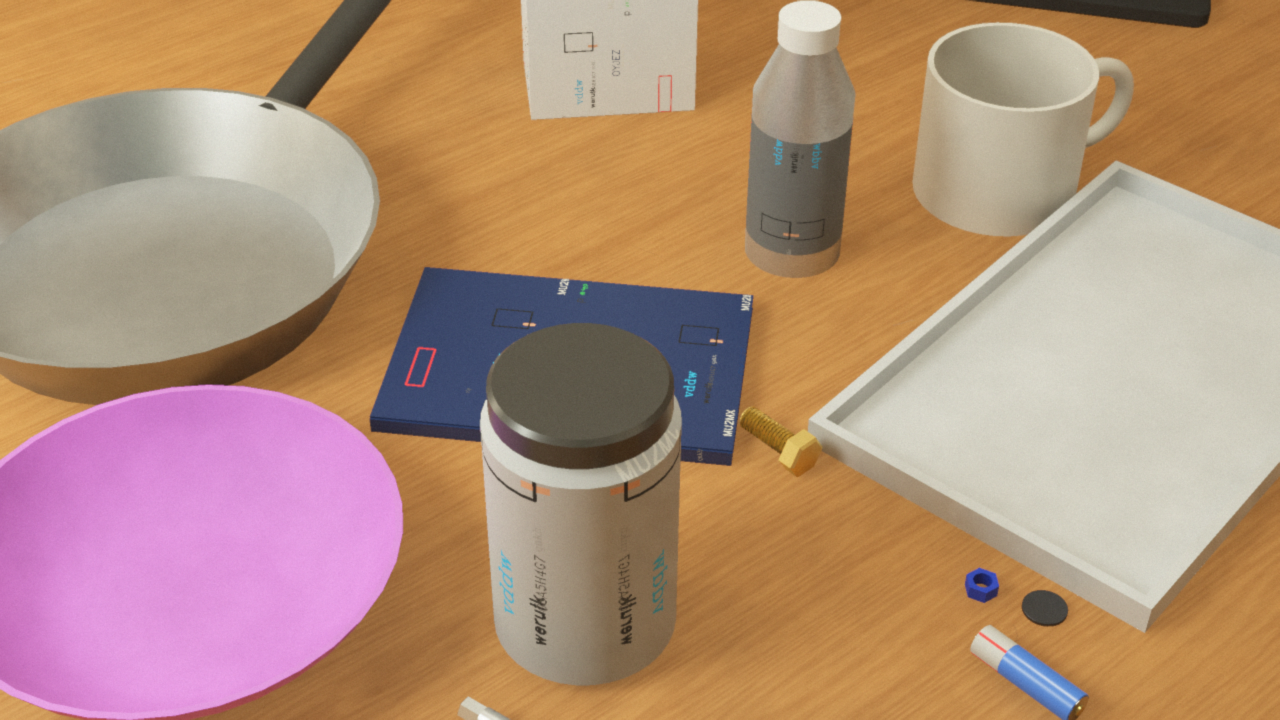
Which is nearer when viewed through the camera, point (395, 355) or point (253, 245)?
point (395, 355)

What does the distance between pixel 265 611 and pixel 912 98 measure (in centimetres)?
52.5

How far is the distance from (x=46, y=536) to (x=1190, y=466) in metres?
0.517

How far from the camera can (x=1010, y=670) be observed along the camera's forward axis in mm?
733

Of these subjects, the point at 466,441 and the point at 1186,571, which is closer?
the point at 1186,571

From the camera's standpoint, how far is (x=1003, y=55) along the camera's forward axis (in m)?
1.003

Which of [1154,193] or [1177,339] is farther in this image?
[1154,193]

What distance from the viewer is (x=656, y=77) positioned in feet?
3.450

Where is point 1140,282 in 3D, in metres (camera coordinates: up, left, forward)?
(0.041, -0.262, 0.941)

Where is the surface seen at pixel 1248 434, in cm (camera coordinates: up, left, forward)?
(-3.5, -28.8, 85.2)

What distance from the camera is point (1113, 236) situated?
97.1cm

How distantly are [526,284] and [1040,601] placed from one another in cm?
31.2

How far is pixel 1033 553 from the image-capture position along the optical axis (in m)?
0.783

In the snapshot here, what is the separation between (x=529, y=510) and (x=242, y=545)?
0.595 feet

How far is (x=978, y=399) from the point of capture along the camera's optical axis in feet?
2.854

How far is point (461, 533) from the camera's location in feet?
2.638

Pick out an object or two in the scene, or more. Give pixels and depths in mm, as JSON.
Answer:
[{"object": "bolt", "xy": [783, 441], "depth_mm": 832}, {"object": "bottle", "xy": [800, 147], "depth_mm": 894}]

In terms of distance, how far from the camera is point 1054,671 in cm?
72.9
